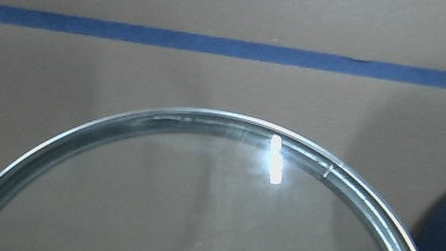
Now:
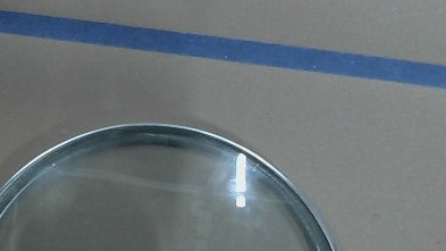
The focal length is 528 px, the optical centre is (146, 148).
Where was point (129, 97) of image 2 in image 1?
[25, 64]
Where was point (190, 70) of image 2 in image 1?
[74, 44]
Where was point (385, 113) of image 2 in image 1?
[227, 79]
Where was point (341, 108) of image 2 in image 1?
[192, 75]
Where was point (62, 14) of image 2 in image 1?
out of view
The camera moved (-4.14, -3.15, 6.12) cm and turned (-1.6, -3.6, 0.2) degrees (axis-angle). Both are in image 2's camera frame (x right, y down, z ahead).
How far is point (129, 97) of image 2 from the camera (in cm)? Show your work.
Match in image 1: (25, 64)
Lens distortion: small
Corrected for the turn = (25, 64) rotated by (1.6, 3.6, -0.2) degrees = (59, 50)
Disparity in x = 59 - 129 = -70 px
Pixels from centre = 59 - 146 = -87 px
Depth = (focal length × move right - pixels from centre × move ahead) / disparity = (528 × (-4.14) - (-87) × 6.12) / (-70) = (-2185.92 - (-532.44)) / (-70) = -1653.48 / (-70) = 23.6 cm
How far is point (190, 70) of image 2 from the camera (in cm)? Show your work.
Match in image 1: (74, 44)
Lens distortion: small
Corrected for the turn = (74, 44) rotated by (1.6, 3.6, -0.2) degrees = (107, 30)
Disparity in x = 107 - 190 = -83 px
Pixels from centre = 107 - 146 = -39 px
Depth = (focal length × move right - pixels from centre × move ahead) / disparity = (528 × (-4.14) - (-39) × 6.12) / (-83) = (-2185.92 - (-238.68)) / (-83) = -1947.24 / (-83) = 23.5 cm
